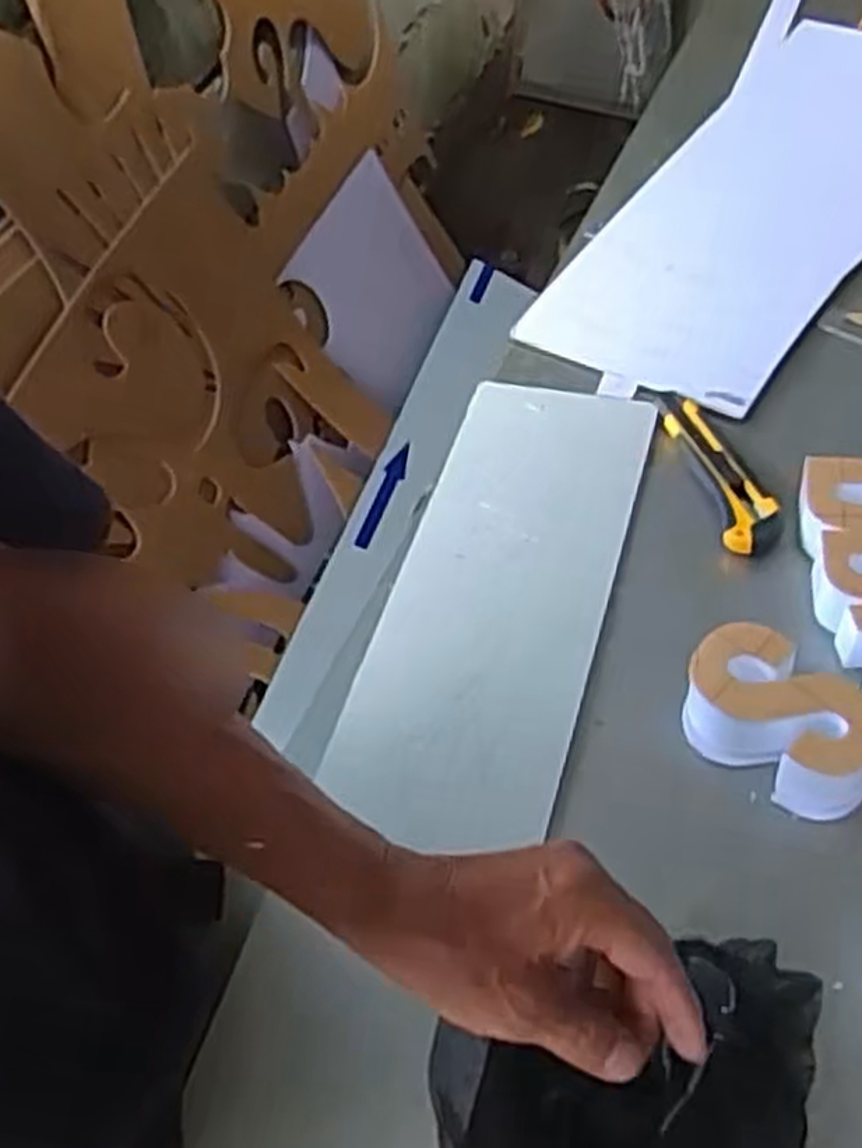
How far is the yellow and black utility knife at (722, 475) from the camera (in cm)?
73.3
